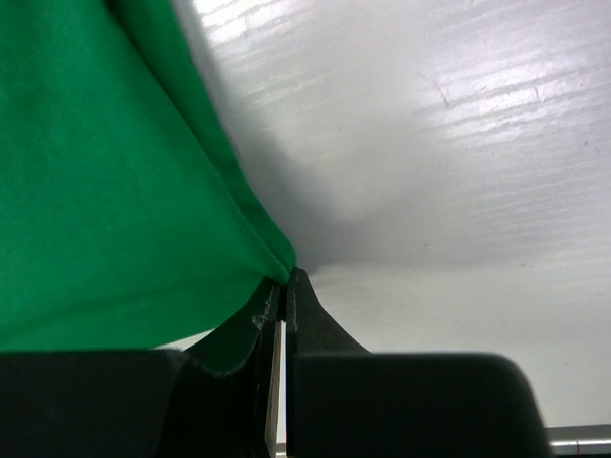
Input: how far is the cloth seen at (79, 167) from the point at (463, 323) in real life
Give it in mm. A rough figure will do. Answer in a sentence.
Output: From the point at (463, 323) to the cloth seen at (79, 167) it is 158 mm.
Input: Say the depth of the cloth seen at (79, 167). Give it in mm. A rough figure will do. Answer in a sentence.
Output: The cloth seen at (79, 167) is at a depth of 139 mm.
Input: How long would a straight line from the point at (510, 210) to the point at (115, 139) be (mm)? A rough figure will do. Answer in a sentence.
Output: The straight-line distance between the point at (510, 210) and the point at (115, 139) is 135 mm.
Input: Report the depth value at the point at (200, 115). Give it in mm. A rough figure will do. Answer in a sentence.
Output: The point at (200, 115) has a depth from the camera of 131 mm.
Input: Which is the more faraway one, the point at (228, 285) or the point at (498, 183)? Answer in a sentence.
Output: When the point at (228, 285) and the point at (498, 183) are compared by camera distance, the farther is the point at (228, 285).
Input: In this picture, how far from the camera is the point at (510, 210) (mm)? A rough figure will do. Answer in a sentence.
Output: The distance between the lens and the point at (510, 210) is 135 mm.
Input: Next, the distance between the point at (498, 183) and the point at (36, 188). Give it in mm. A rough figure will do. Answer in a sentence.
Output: A straight line from the point at (498, 183) to the point at (36, 188) would be 164 mm long.
